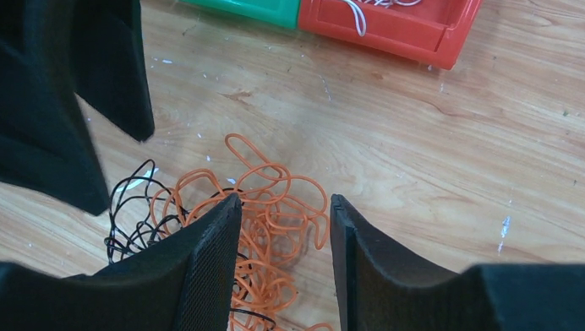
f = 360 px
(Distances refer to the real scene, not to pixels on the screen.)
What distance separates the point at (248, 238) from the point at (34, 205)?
Around 16.7 centimetres, point to point.
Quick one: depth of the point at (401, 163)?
It's about 26.2 centimetres away.
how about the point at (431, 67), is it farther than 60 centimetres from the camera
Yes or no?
no
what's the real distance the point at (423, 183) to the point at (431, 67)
About 9.8 centimetres, straight-line.
